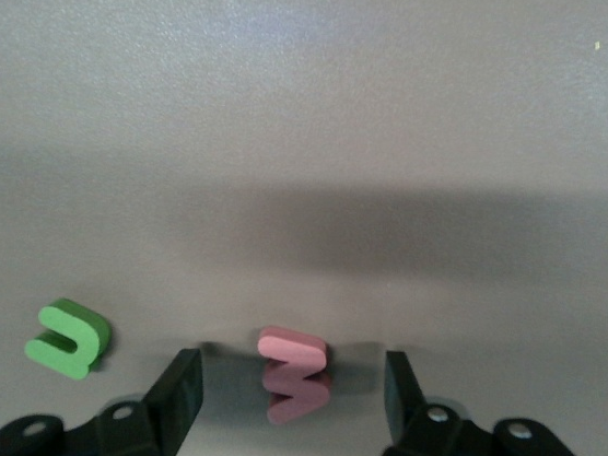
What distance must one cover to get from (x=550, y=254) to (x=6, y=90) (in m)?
0.196

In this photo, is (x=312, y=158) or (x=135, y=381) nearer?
(x=312, y=158)

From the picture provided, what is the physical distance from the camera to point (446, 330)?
155 mm

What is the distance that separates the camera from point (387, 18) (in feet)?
0.434

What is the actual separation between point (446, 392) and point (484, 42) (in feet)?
0.414

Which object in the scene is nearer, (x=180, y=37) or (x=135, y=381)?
(x=180, y=37)

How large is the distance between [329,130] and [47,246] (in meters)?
0.109

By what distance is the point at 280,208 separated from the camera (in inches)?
5.82

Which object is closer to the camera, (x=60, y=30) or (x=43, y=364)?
(x=60, y=30)

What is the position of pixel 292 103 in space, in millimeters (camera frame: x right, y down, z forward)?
(-4, -41, 140)

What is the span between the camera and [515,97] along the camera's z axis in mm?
135

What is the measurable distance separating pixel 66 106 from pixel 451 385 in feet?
0.559

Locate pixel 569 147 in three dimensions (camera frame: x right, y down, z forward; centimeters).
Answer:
(9.0, -2.7, 13.7)

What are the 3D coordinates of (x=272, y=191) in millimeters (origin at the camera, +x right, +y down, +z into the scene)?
(-11, -13, 147)

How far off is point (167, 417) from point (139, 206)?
7.0cm

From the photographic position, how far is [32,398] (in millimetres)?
171

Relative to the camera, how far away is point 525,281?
0.488 feet

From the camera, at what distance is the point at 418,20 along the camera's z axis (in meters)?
0.132

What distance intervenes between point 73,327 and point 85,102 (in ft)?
0.259

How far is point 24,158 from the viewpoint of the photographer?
0.490ft

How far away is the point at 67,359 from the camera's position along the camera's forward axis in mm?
157
